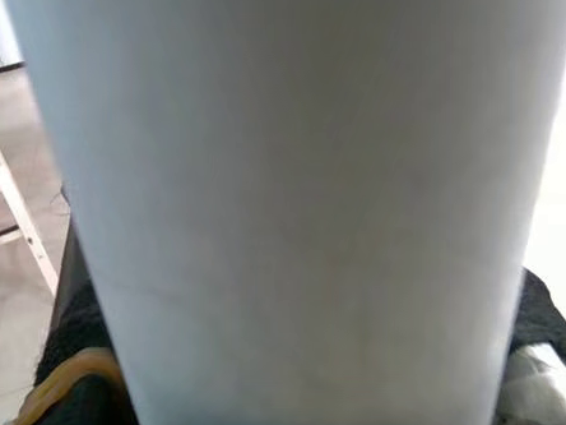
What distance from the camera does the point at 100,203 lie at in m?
0.06

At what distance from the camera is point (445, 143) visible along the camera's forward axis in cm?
5.2

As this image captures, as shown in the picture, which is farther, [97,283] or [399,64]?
[97,283]

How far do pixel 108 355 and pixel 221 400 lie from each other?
0.67 inches

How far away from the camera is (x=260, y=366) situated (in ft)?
0.21

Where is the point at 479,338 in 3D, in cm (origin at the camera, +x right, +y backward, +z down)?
(2.5, -6.7, 1.6)

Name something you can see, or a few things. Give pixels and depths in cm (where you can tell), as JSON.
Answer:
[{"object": "white stool", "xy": [12, 202]}, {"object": "leg", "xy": [293, 157], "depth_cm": 5.1}]

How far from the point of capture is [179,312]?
0.06 metres

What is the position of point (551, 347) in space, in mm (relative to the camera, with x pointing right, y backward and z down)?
(37, -76, 19)

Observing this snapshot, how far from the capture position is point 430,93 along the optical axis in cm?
4.9

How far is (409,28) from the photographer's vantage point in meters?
0.05

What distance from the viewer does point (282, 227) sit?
55 mm

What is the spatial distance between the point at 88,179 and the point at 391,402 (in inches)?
1.84

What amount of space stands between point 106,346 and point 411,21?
0.06 metres

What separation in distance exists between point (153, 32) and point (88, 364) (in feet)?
0.15

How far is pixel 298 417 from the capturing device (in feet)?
0.22

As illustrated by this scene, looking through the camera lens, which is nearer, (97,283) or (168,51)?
(168,51)
